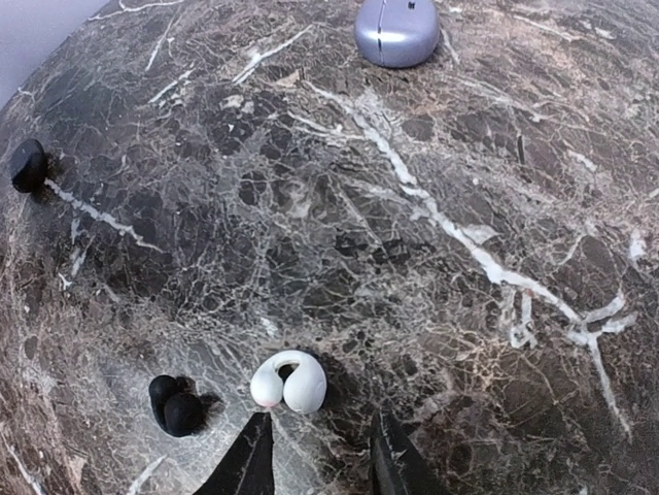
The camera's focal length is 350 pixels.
- After a horizontal flip of this photo, the gripper would be on which side of the black earbud at (179, 411): left or right?
- left
- Packing a shelf left to right in the order shown in the photo, does the white earbud at (303, 391) go in before or after the black earbud at (179, 411)?
- after
